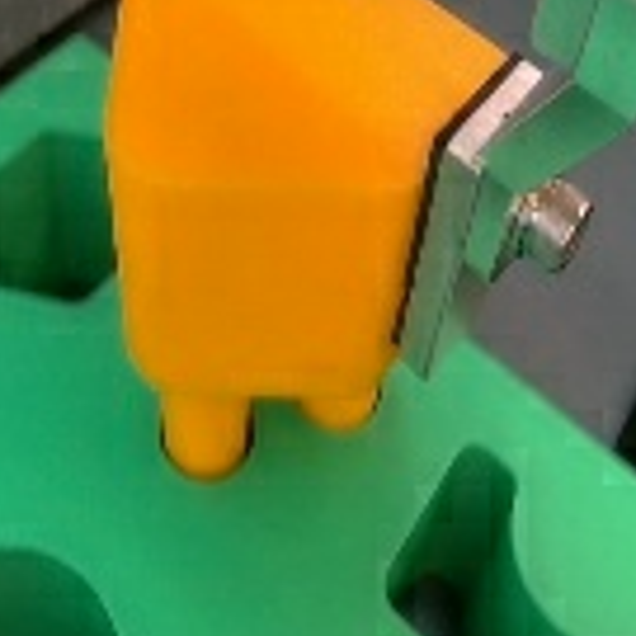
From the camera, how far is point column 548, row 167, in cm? 10.4 cm
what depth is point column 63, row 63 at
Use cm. 22.4 cm
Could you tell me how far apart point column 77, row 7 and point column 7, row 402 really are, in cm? 19.1 cm
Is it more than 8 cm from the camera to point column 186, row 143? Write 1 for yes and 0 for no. 1
